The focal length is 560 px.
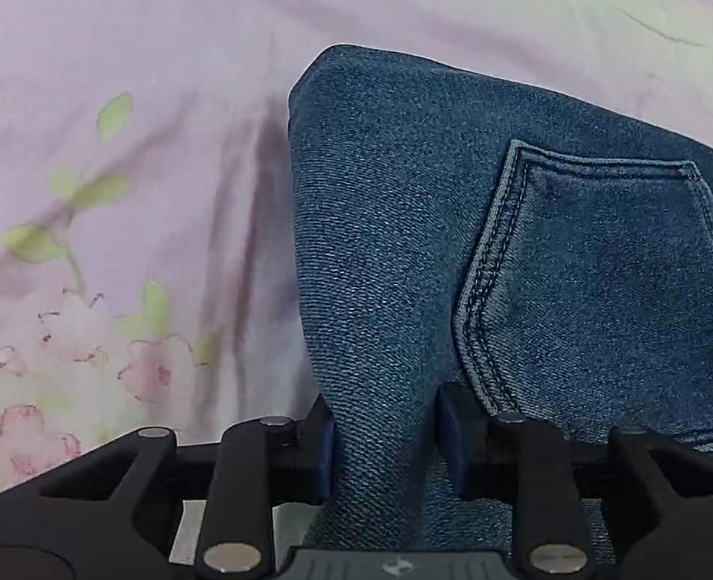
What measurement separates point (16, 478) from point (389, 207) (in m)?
0.137

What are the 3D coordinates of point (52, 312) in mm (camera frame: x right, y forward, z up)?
(-96, 156, -8)

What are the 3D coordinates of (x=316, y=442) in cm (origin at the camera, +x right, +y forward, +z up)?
(-0.8, 10.6, -3.0)

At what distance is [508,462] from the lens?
0.097 metres

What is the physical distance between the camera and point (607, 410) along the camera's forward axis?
16.4cm

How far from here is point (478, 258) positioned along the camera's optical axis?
0.168m

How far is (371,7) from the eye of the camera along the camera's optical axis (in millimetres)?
296

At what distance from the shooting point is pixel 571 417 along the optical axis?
0.159 metres

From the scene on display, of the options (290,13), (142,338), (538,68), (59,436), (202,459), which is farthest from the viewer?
(538,68)

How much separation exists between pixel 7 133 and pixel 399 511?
19.4 centimetres

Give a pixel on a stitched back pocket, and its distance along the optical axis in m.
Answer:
(610, 289), 0.185 m

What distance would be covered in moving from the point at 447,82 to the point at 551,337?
0.322ft

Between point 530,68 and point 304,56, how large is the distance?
0.496 ft

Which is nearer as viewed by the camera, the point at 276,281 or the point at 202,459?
the point at 202,459

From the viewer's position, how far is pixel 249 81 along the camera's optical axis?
0.777 feet

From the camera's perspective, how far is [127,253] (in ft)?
0.574

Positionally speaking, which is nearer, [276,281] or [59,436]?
[59,436]

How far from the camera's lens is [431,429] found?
0.140 meters
